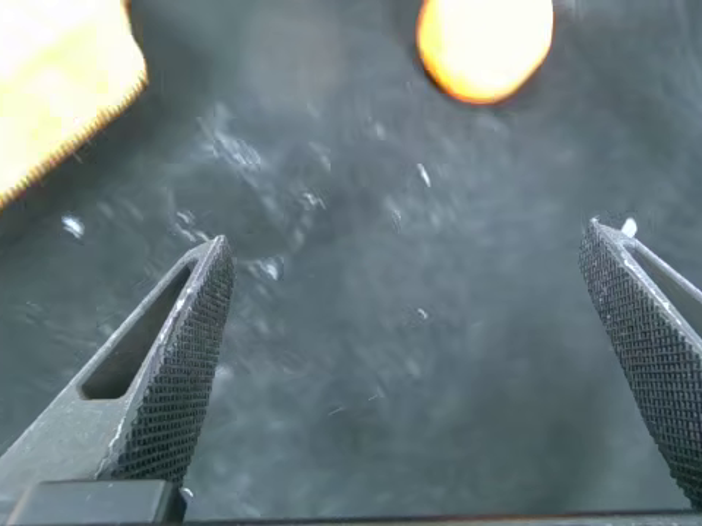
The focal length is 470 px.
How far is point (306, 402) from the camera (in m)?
0.223
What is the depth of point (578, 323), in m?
0.279
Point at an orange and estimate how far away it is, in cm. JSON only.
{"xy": [483, 37], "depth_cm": 25.8}
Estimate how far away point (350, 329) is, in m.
0.239
